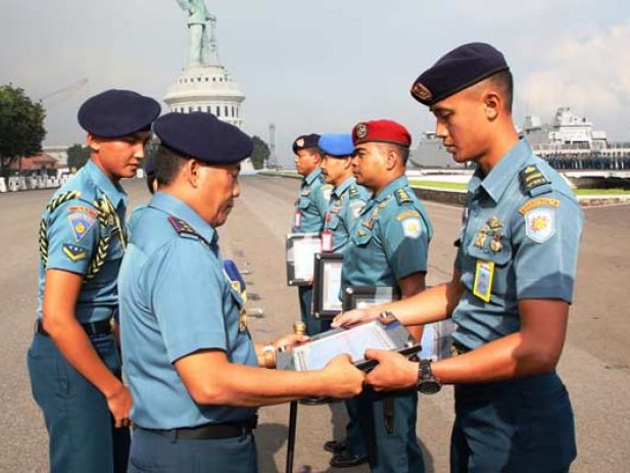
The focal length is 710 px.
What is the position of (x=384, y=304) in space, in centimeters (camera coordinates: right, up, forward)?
(32, -31, 325)

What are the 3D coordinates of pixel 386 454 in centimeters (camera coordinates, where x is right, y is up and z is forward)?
(33, -100, 329)

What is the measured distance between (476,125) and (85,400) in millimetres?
1758

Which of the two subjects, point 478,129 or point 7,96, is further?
point 7,96

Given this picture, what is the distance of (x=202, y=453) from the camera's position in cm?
209

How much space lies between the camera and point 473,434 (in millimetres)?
2407

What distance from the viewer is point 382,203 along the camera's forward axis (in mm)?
3687

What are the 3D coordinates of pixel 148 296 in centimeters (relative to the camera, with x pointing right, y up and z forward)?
(-47, -17, 199)

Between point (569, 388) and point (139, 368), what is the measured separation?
424 centimetres

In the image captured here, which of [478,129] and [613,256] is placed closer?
[478,129]

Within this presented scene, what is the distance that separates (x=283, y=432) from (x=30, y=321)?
4.42 meters

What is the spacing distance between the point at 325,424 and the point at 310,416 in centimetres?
20

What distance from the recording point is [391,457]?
10.8 feet

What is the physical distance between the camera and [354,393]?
82.8 inches

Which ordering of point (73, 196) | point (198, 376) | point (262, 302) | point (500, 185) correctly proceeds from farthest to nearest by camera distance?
point (262, 302)
point (73, 196)
point (500, 185)
point (198, 376)

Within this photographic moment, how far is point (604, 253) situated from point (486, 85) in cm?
1125

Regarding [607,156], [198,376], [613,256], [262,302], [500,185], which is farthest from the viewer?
[607,156]

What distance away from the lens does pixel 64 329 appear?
2.49m

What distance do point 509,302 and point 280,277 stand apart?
8.95 meters

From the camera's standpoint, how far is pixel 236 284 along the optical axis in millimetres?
2298

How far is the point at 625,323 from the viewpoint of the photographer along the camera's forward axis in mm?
7521

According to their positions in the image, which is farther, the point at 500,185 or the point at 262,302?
the point at 262,302

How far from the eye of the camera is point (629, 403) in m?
5.13
